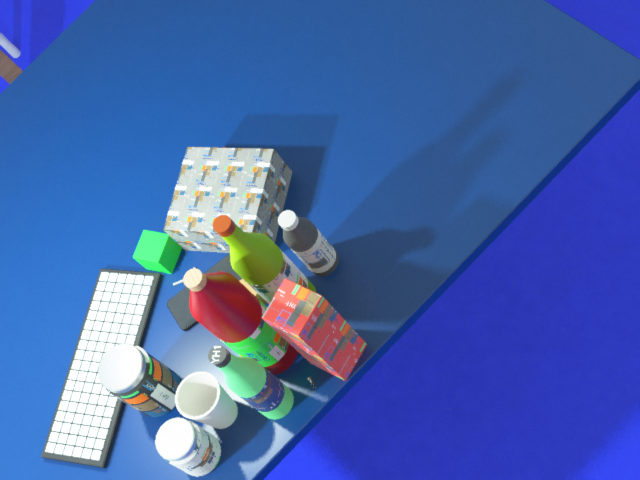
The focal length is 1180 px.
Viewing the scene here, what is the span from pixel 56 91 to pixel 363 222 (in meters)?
0.78

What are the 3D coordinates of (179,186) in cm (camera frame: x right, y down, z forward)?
(-24.9, -9.5, 210.0)

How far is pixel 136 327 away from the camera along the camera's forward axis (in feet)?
6.86

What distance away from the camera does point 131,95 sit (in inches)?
92.71

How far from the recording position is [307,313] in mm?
1755

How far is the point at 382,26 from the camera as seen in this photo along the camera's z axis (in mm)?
2203

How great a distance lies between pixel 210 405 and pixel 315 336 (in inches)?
11.67

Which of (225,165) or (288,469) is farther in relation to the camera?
(288,469)

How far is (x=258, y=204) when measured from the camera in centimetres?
202.3

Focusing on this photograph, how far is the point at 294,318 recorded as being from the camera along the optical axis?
175.9 cm

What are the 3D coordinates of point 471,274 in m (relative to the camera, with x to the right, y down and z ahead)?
(0.362, 0.082, 2.828)

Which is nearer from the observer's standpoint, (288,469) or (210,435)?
(210,435)

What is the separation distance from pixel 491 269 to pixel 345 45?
824mm

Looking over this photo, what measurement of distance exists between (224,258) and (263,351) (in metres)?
0.27

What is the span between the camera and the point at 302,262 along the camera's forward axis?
2047mm

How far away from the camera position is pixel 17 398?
7.022 ft

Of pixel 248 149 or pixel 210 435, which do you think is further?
pixel 248 149

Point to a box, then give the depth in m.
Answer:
(314,329), 1.777 m
